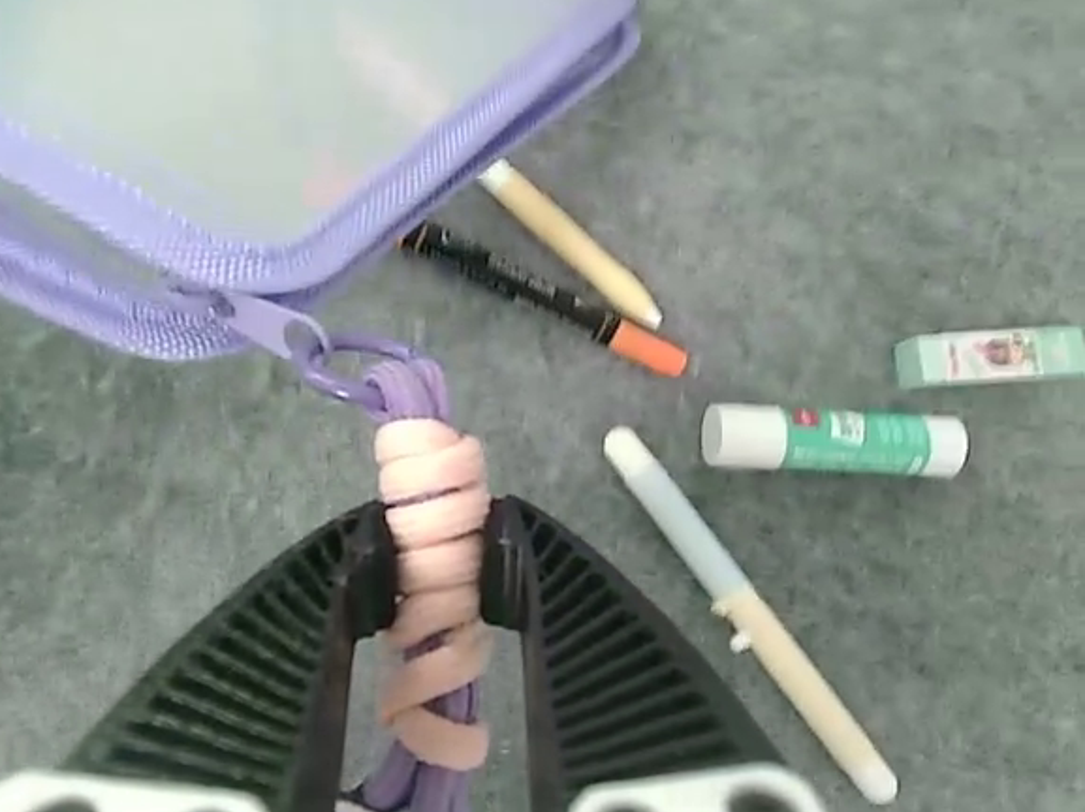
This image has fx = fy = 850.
need distance the glue stick at (x=832, y=438) to the orange cap at (x=649, y=348)
Answer:
6 centimeters.
The eraser at (x=991, y=354) is how far from the beige pencil at (x=568, y=245)?
Answer:
14 centimeters.
how wide the glue stick is?
Answer:
2 centimeters.
Estimate depth: the orange cap.
Answer:
27 centimeters.
